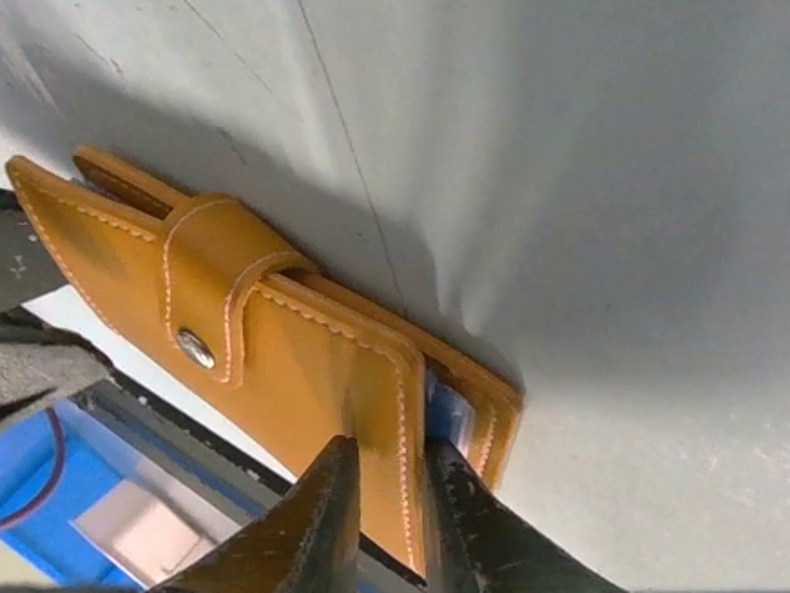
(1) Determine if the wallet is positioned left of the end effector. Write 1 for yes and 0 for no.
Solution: 1
